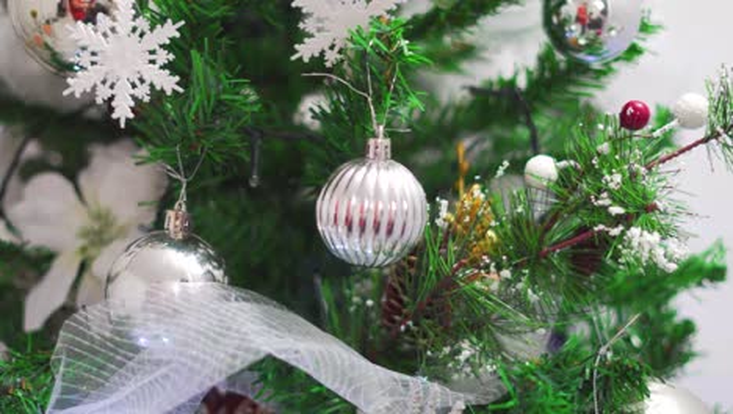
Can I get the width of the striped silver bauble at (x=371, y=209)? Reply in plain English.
Roughly 0.06 m.
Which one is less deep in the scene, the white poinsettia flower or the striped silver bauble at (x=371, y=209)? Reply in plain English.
It looks like the striped silver bauble is nearer.
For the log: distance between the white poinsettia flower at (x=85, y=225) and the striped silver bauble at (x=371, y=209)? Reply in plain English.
It's about 0.27 m.
